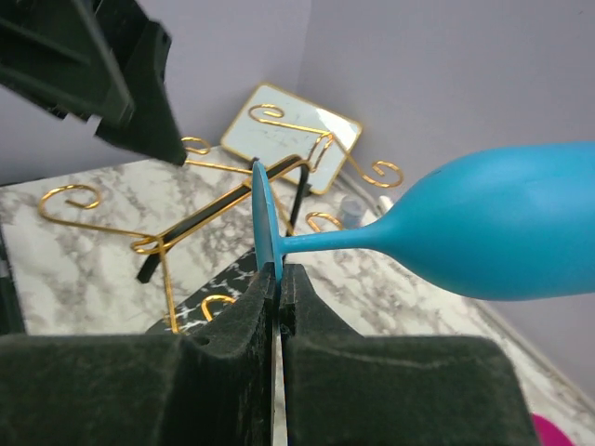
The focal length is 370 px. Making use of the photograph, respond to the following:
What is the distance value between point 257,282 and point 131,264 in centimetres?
59.4

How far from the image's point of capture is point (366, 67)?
82.9cm

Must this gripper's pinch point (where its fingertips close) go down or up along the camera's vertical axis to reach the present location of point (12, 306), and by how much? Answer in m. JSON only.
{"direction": "down", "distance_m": 0.103}

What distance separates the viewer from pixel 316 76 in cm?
96.7

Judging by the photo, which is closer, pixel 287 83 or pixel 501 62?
pixel 501 62

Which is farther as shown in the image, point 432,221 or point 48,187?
point 48,187

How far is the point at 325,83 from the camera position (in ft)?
3.116

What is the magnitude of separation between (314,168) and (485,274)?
2.390 ft

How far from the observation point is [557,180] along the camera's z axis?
0.150 m

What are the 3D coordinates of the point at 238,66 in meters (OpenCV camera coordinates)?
(-0.148, -0.386, 0.888)

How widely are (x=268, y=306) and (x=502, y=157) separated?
12.8cm

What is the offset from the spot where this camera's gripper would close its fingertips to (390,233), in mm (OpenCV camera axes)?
(48, -14, 15)

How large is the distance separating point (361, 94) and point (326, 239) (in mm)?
783

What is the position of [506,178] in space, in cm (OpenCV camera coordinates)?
(8.7, -1.9, 15.3)

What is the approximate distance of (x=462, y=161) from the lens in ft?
0.560

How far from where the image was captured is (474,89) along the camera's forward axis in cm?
65.1

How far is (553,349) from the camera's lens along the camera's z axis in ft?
2.212

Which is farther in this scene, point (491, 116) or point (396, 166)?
point (396, 166)

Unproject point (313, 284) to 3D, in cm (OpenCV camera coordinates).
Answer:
(2.7, 11.3, 69.0)

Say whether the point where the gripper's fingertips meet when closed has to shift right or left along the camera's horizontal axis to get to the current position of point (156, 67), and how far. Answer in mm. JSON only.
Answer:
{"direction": "left", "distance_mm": 96}

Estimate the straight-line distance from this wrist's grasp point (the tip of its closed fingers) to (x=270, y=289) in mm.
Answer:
36

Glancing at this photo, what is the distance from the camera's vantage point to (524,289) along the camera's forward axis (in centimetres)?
16.2

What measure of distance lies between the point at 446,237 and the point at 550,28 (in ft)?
1.888

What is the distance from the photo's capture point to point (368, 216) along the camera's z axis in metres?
0.880

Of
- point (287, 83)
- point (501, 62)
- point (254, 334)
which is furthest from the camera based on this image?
point (287, 83)

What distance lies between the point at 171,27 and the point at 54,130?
12.47 inches

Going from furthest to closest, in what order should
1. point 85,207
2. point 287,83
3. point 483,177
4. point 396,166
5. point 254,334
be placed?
1. point 287,83
2. point 396,166
3. point 85,207
4. point 483,177
5. point 254,334
